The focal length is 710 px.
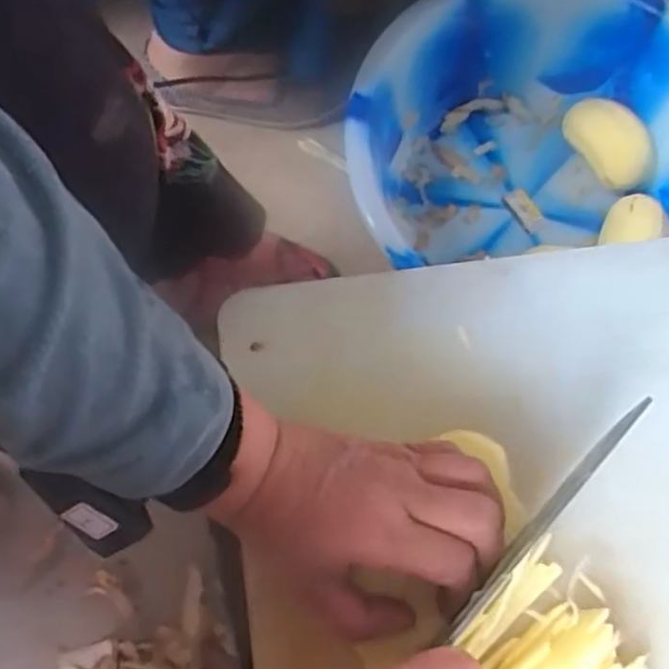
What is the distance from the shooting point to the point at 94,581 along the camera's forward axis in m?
0.611

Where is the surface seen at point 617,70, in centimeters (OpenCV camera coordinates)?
(29.0, -27.0, 72.7)

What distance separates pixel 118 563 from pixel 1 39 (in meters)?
0.478

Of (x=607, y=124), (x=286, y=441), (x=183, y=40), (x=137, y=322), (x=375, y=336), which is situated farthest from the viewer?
(x=607, y=124)

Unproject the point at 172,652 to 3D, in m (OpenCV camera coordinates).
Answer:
(-0.137, 0.269, 0.600)

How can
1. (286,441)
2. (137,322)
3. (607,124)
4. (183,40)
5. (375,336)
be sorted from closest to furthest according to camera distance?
(137,322)
(286,441)
(375,336)
(183,40)
(607,124)

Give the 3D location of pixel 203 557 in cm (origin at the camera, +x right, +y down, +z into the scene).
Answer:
(-11.9, 20.2, 64.1)

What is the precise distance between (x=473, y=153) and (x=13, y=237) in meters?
0.612

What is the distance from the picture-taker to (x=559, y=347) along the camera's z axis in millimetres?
403

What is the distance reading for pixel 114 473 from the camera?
281 mm

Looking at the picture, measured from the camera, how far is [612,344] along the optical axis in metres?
0.404

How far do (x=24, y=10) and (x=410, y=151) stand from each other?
0.519m

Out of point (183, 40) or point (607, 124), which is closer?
point (183, 40)

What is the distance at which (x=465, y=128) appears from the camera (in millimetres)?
762

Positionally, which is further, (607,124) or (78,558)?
(607,124)

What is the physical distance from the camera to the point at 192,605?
60.4cm

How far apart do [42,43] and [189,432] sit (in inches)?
6.52

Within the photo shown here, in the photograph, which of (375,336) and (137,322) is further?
(375,336)

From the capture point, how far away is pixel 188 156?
0.400 meters

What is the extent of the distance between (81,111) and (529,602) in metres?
0.321

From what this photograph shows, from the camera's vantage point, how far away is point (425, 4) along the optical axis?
0.637 m

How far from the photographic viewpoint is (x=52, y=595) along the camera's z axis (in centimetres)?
60.4

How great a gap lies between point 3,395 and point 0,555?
45.0 cm
